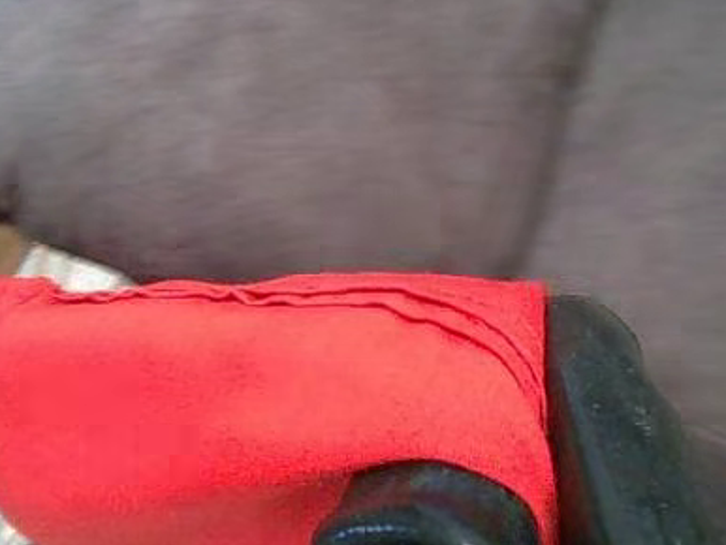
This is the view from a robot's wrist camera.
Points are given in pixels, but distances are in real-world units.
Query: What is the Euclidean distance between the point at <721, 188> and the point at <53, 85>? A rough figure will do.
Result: 26 centimeters
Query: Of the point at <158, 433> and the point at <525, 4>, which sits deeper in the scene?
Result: the point at <525, 4>
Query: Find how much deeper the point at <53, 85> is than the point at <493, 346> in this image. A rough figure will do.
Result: 21 centimeters
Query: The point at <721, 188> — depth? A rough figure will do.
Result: 30 centimeters
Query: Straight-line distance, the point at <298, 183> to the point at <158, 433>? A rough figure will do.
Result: 18 centimeters
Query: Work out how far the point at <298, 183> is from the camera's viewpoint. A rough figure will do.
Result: 27 centimeters
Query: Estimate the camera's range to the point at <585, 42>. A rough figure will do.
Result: 37 centimeters
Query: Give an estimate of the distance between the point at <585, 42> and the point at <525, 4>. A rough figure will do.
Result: 6 centimeters
